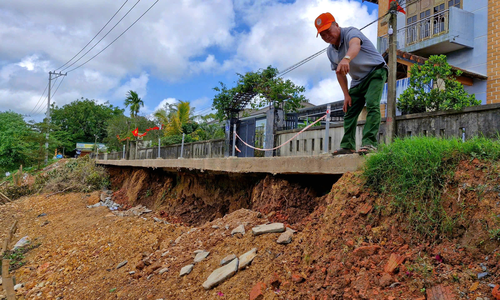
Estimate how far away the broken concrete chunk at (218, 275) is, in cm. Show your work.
Edge pixels: (202, 285), (238, 265)
True span ≈ 39.1 cm
Apparent span = sqrt((238 - 202)^2 + (285 - 265)^2) = 41 px
Focal length ≈ 320 px
Depth = focal length * true span / apparent span = 320 * 39.1 / 41 = 305.2 cm
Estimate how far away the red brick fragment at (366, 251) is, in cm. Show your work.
Edge pixels: (353, 253), (380, 247)
True span ≈ 20.0 cm
Apparent span = sqrt((380 - 353)^2 + (253 - 247)^2) = 28 px
Depth = focal length * true span / apparent span = 320 * 20.0 / 28 = 228.6 cm
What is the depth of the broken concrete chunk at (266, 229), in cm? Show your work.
Edge pixels: (252, 230), (284, 226)
True span ≈ 34.6 cm
Apparent span = sqrt((284 - 252)^2 + (230 - 226)^2) = 32 px
Depth = focal length * true span / apparent span = 320 * 34.6 / 32 = 346.0 cm
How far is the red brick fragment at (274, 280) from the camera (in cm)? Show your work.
Edge pixels: (278, 275), (272, 285)
True span ≈ 10.0 cm
Apparent span = sqrt((278 - 272)^2 + (285 - 275)^2) = 12 px
Depth = focal length * true span / apparent span = 320 * 10.0 / 12 = 266.7 cm
